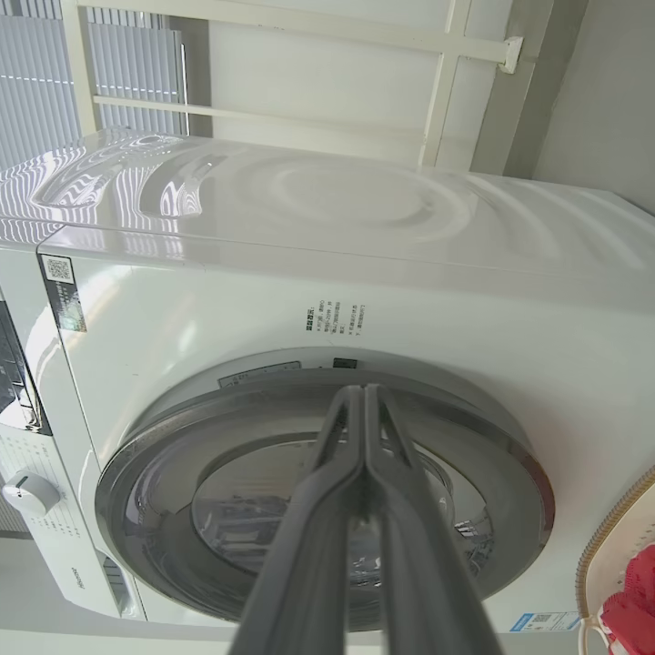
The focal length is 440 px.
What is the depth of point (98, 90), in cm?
113.1
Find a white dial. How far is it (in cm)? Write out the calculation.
Position in the image: (28, 492)
Edge pixels: (12, 476), (47, 511)
Size in the image = √((47 - 12)² + (511 - 476)²) = 49 px
Real size ≈ 5.8 cm
Distance = focal length · real size / size in the image = 440 · 5.8 / 49 = 52.1 cm
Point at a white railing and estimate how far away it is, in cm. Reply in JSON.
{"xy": [445, 42], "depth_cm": 102.3}
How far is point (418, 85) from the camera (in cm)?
112.8
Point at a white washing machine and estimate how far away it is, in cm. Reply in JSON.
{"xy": [170, 280], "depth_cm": 36.6}
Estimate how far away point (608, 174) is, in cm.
77.4
